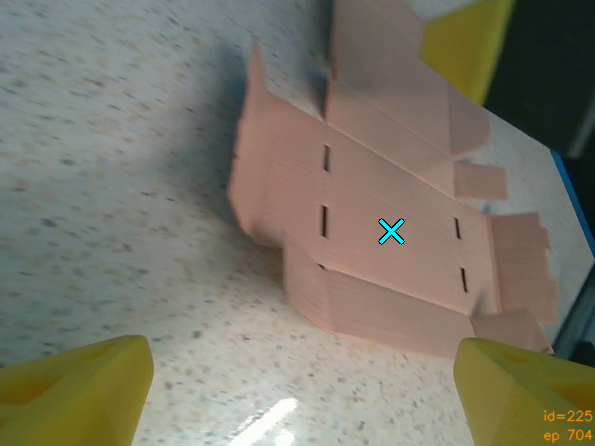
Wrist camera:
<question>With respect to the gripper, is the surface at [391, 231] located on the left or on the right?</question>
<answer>Right.</answer>
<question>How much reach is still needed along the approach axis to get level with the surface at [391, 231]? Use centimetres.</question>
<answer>About 15.7 centimetres.</answer>
